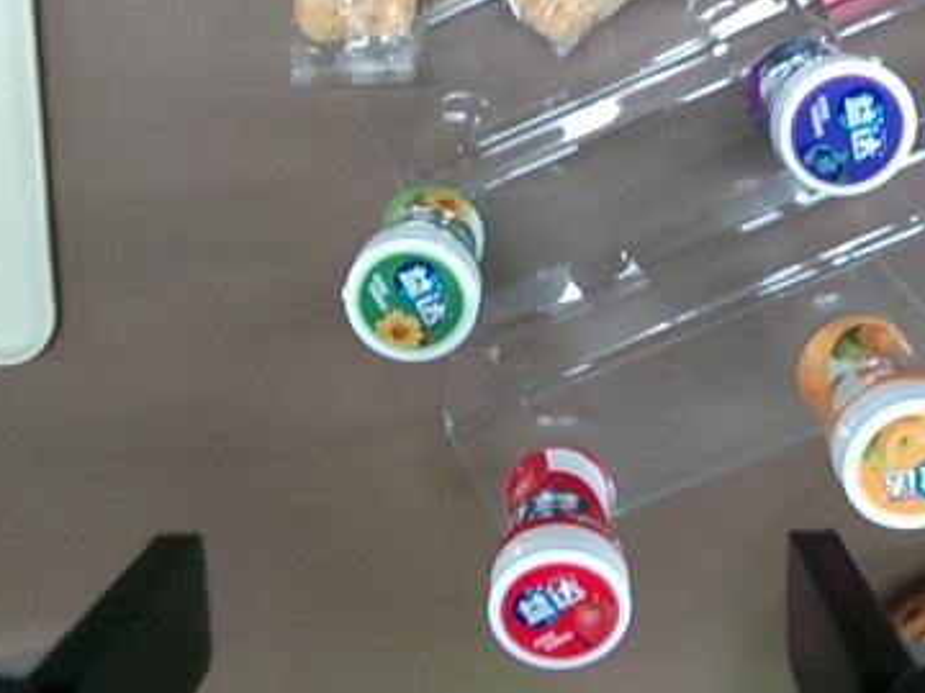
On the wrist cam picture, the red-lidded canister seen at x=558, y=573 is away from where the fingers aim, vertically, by 11.6 centimetres down.
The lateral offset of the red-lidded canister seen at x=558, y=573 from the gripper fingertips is 0.5 centimetres right.
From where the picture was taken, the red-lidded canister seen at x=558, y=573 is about 37.6 centimetres away.
